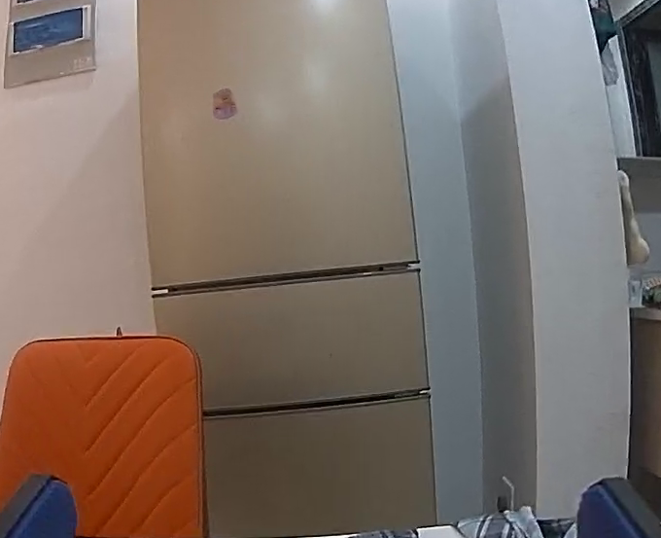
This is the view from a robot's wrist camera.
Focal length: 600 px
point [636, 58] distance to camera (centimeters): 163.8
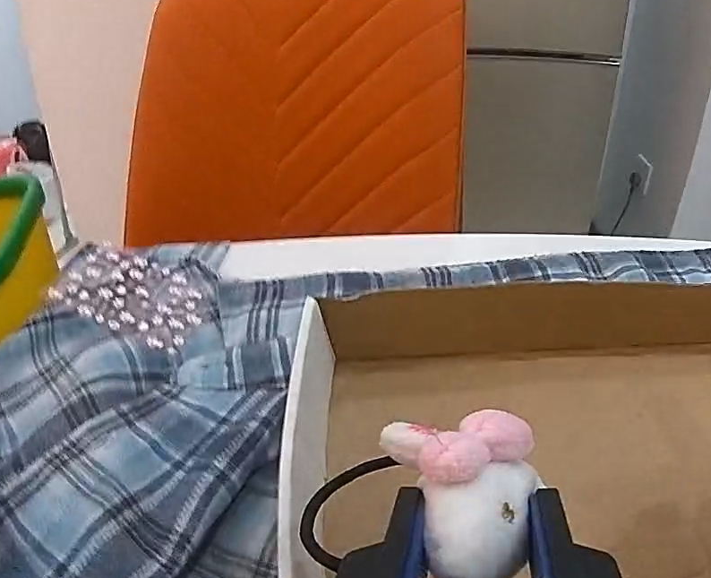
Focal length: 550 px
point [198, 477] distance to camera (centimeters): 20.4
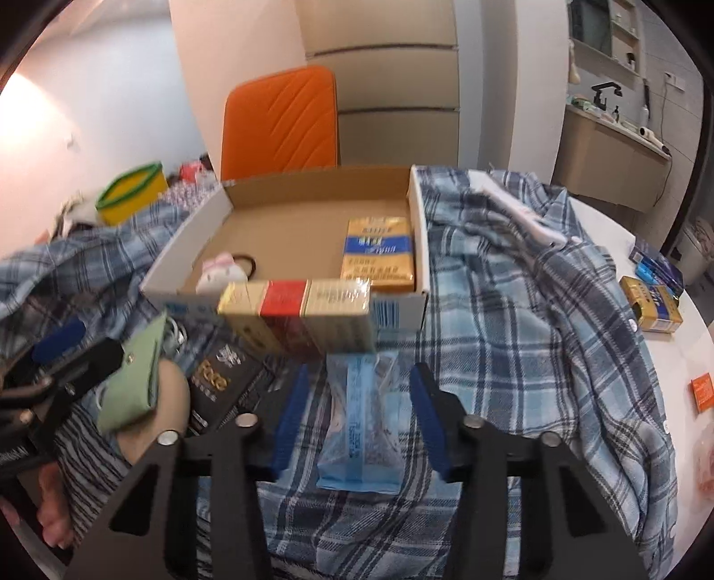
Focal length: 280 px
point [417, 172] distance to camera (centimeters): 35.5
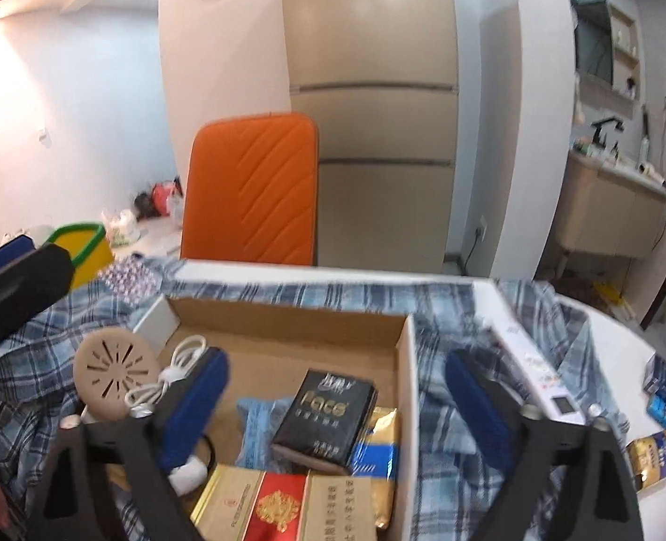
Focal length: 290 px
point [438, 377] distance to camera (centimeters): 21.6
